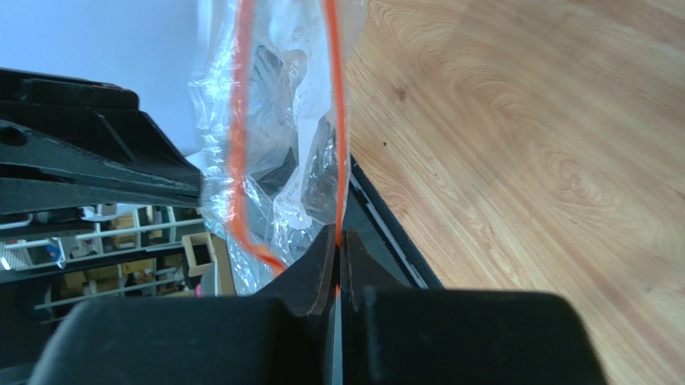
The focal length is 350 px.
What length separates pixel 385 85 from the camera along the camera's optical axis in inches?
15.95

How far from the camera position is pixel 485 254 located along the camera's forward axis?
316 millimetres

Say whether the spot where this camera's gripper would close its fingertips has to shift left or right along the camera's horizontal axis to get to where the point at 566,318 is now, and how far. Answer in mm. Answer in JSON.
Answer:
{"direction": "right", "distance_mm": 22}

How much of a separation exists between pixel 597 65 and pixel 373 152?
24.7cm

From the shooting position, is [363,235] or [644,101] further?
[363,235]

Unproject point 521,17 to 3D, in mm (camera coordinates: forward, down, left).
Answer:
(269, -136, -144)

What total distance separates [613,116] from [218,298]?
27.9 centimetres

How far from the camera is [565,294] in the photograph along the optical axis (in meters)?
0.260

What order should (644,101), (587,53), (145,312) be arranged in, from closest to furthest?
(145,312), (644,101), (587,53)

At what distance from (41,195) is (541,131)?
31.4 cm

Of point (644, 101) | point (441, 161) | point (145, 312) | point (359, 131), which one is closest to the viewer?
point (145, 312)

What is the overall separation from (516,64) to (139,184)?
0.281 meters

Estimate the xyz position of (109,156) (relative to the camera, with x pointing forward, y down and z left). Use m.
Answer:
(0.165, -0.017, 0.110)

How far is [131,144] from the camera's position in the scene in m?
0.180

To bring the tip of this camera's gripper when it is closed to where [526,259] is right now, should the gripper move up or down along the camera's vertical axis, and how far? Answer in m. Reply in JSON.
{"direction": "down", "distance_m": 0.039}

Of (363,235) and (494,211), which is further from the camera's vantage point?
(363,235)

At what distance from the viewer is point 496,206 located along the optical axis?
302 mm

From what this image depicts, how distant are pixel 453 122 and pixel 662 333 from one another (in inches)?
8.47

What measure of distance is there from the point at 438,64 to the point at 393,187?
0.144m

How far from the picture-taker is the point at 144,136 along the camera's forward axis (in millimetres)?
190

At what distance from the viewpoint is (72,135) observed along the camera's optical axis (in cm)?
17.4

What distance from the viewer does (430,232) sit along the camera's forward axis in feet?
1.210

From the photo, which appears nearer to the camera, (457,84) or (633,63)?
(633,63)

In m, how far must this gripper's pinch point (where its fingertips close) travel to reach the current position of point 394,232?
0.289

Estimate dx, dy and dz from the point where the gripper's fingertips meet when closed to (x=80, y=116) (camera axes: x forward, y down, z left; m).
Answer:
(0.026, -0.055, 0.132)

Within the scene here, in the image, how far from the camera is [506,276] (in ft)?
0.986

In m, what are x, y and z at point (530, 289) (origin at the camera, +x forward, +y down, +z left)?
(0.283, 0.081, -0.159)
